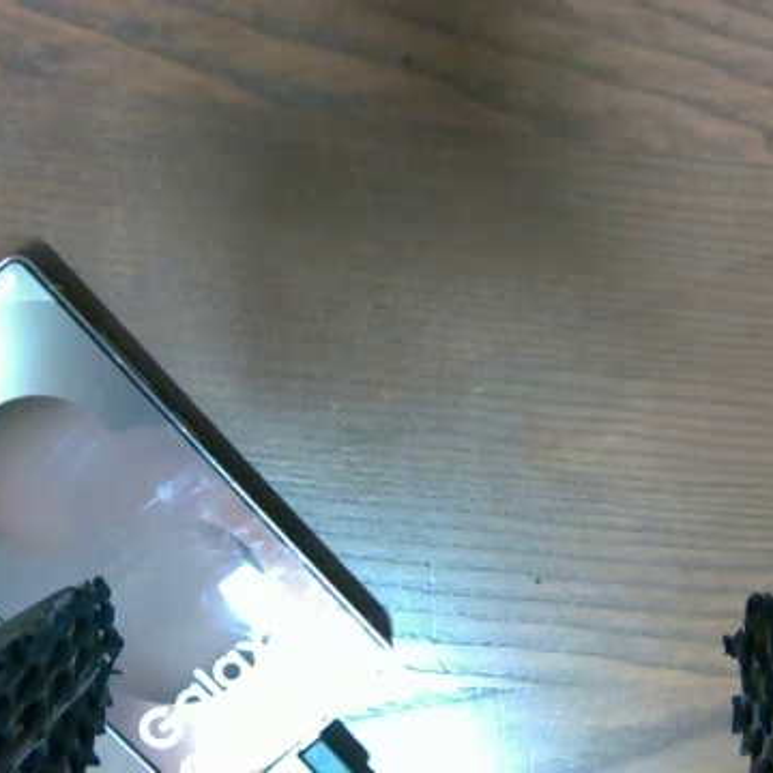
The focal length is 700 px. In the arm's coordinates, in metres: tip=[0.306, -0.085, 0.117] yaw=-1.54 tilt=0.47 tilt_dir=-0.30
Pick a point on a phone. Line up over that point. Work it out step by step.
Phone: pixel (18, 436)
Spot straight below the gripper: (371, 489)
Error right in the image ≈ -0.101 m
Error up in the image ≈ 0.018 m
Image right, in the arm's axes = (cos(yaw), sin(yaw)) = (cos(-1.54), sin(-1.54)) = (0.031, -1.000)
Image up, in the arm's axes = (-sin(yaw), cos(yaw)) = (1.000, 0.031)
Move = error right * image right + error up * image up = -0.101 * (0.031, -1.000) + 0.018 * (1.000, 0.031) = (0.015, 0.102) m
New position = tip + move = (0.306, -0.085) + (0.015, 0.102) = (0.321, 0.017) m
Distance to move = sqrt(0.015^2 + 0.102^2) = 0.103 m
Lined up before the move (within 0.02 m)? 0.103 >= 0.02, so no
